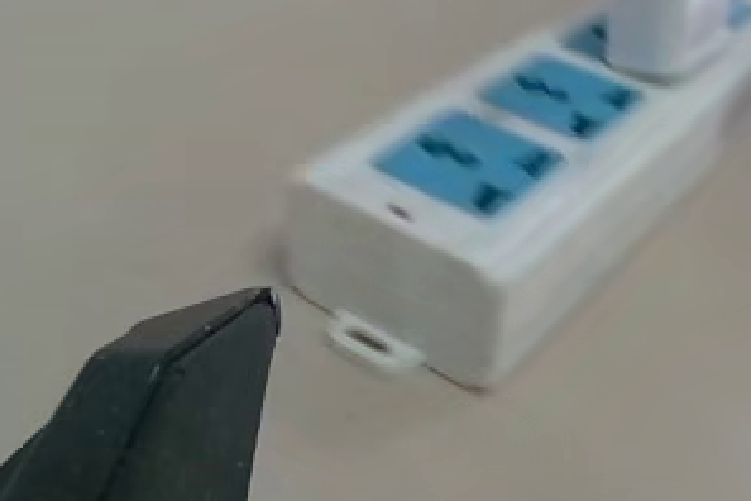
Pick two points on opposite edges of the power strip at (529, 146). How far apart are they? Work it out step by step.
True size ≈ 5.9 cm
Edge pixels: (460, 77), (630, 247)
Apparent size = sqrt((630 - 460)^2 + (247 - 77)^2) = 240 px
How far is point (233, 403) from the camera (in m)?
0.089
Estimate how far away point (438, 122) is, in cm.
23.3
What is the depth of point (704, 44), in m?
0.269
